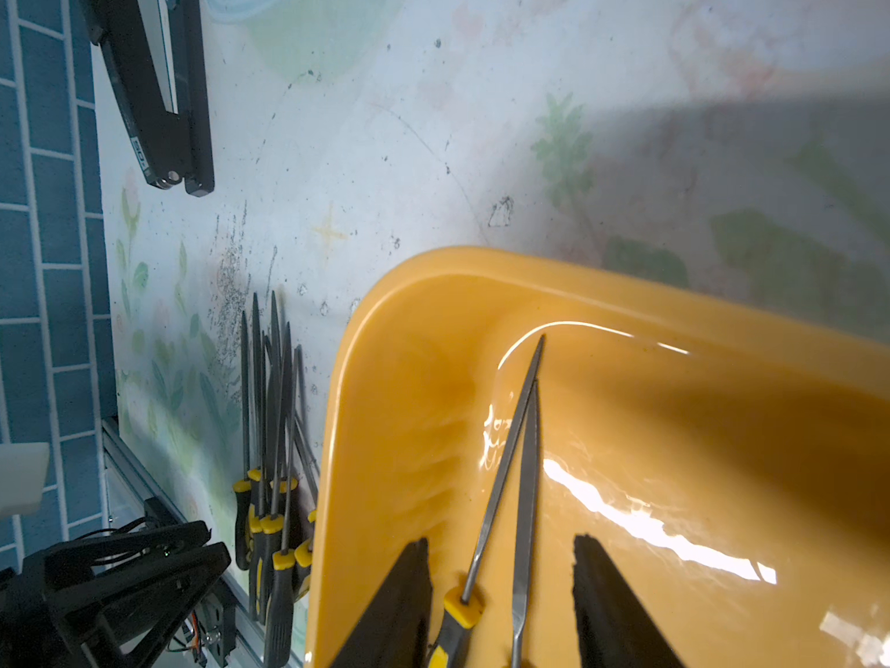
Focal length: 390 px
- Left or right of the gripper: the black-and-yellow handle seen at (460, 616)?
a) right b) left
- b) left
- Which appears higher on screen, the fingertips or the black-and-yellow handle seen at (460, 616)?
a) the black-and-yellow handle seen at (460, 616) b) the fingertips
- b) the fingertips
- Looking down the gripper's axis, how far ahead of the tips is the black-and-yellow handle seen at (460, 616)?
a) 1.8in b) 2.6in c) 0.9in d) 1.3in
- d) 1.3in
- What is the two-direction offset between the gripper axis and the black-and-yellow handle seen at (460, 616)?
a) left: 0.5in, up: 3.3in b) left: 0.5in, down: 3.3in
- b) left: 0.5in, down: 3.3in
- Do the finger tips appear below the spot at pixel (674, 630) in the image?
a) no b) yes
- a) no
